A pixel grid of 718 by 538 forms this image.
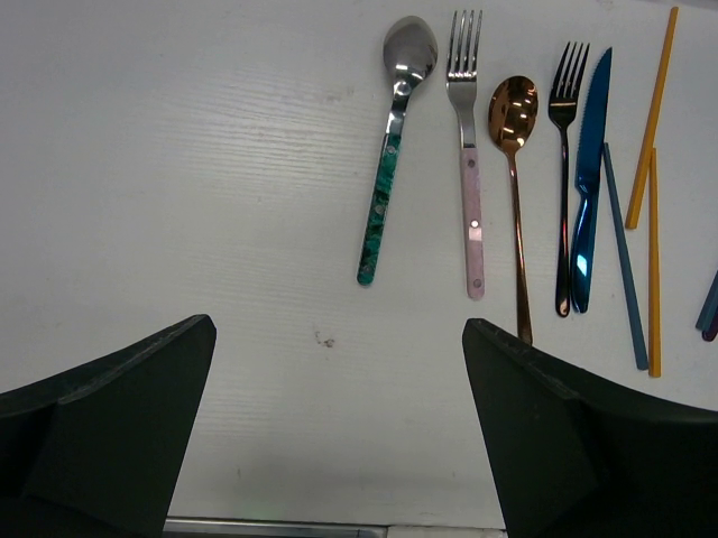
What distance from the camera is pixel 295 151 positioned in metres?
0.329

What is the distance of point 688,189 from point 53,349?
0.512 metres

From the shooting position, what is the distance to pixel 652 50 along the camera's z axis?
1.166 ft

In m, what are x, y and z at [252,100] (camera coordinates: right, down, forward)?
(-0.076, -0.132, 0.326)

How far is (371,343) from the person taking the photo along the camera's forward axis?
0.335 m

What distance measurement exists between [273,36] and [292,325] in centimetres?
21.8

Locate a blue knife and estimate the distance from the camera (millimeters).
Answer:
(590,191), 348 millimeters

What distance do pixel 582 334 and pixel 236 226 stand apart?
0.285 meters

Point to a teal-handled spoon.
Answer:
[387, 179]

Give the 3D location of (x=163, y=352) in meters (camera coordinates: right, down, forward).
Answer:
(-0.048, 0.019, 0.110)

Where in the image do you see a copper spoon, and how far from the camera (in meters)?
[513, 116], 0.323 meters

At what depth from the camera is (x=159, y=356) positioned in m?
0.109

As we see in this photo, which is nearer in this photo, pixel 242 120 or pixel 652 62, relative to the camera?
pixel 242 120

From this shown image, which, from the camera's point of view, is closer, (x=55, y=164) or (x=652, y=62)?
(x=55, y=164)

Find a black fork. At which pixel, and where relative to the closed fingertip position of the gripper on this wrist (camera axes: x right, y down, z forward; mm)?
(565, 191), offset (174, -85, 197)

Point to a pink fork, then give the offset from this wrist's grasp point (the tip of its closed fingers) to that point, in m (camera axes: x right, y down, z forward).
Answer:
(471,191), offset (0.096, -0.082, 0.187)

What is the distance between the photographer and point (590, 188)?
0.348 m

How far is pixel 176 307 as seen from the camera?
32.2 centimetres

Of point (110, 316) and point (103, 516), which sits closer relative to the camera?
point (103, 516)

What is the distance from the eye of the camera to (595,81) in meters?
0.349

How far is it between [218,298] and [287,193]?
94mm

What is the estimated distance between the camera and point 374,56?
334mm
